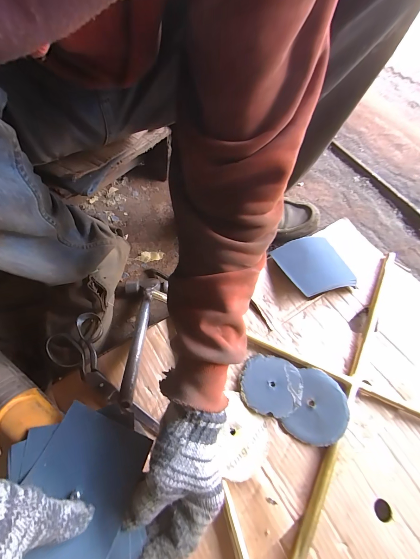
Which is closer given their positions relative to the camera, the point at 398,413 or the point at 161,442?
the point at 161,442

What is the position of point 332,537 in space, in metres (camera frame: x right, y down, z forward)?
(0.158, 0.335, 0.315)

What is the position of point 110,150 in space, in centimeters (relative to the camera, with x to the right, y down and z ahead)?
(-18.3, -23.5, 45.0)

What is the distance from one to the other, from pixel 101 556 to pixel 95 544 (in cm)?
1.0

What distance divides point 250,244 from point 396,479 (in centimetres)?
41.2

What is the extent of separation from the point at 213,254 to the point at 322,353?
1.029ft

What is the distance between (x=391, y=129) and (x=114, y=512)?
1224 mm

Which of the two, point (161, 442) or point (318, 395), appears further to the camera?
point (318, 395)

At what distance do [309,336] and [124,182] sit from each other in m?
0.574

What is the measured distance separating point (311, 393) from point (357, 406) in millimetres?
81

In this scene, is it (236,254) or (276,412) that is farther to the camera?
(276,412)

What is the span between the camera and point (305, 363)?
1.343 ft

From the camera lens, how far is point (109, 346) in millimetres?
440

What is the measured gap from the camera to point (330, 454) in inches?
13.80

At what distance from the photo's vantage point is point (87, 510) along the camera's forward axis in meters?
0.227

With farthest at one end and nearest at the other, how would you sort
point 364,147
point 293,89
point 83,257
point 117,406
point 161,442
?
point 364,147
point 83,257
point 117,406
point 161,442
point 293,89

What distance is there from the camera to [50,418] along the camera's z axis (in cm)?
30.0

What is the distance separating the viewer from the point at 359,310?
49.1cm

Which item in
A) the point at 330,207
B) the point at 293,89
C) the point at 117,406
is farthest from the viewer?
the point at 330,207

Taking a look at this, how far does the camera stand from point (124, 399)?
0.323m

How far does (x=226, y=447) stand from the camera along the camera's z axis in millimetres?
342

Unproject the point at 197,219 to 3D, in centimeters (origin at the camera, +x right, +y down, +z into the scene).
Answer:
(-1.3, -5.9, 24.5)

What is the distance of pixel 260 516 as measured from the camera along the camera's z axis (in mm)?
315
